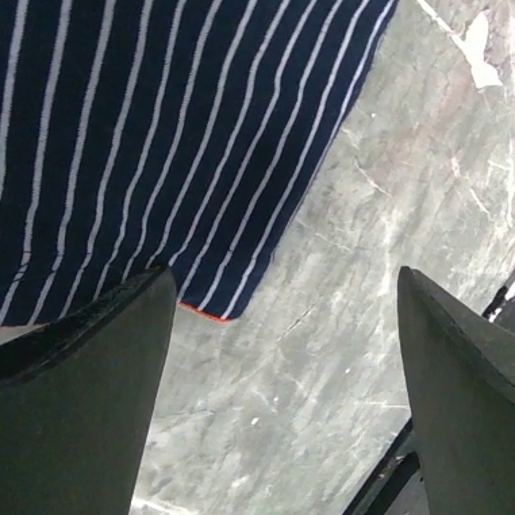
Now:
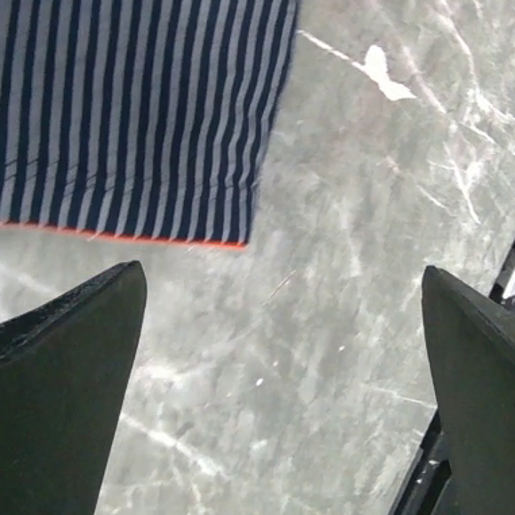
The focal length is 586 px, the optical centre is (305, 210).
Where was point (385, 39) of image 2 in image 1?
[496, 7]
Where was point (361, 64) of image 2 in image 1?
[461, 38]
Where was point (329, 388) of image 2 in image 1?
[323, 412]
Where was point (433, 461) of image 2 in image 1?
[399, 457]
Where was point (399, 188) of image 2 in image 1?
[452, 194]
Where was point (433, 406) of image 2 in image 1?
[408, 408]
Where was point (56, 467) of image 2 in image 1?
on the gripper
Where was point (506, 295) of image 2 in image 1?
[508, 296]
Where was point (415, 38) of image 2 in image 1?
out of view
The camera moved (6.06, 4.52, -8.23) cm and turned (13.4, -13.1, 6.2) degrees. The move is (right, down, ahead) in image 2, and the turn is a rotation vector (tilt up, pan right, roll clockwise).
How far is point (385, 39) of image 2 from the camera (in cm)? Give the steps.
Same point in image 1: (496, 7)
Lens distortion: small
Corrected for the turn = (496, 7) rotated by (-13.4, 13.1, -6.2) degrees = (625, 112)
Parallax in x = 625 − 385 = 240 px
Pixels from centre = 625 − 305 = 320 px
Depth = (focal length × move right − pixels from centre × move ahead) ÷ parallax = (586 × 6.06 − 320 × (-8.23)) ÷ 240 = (3551.16 − (-2633.6)) ÷ 240 = 6184.76 ÷ 240 = 25.8 cm
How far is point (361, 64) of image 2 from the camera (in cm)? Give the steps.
Same point in image 1: (461, 38)
Lens distortion: small
Corrected for the turn = (461, 38) rotated by (-13.4, 13.1, -6.2) degrees = (592, 148)
Parallax in x = 592 − 361 = 231 px
Pixels from centre = 592 − 305 = 287 px
Depth = (focal length × move right − pixels from centre × move ahead) ÷ parallax = (586 × 6.06 − 287 × (-8.23)) ÷ 231 = (3551.16 − (-2362.01)) ÷ 231 = 5913.17 ÷ 231 = 25.6 cm
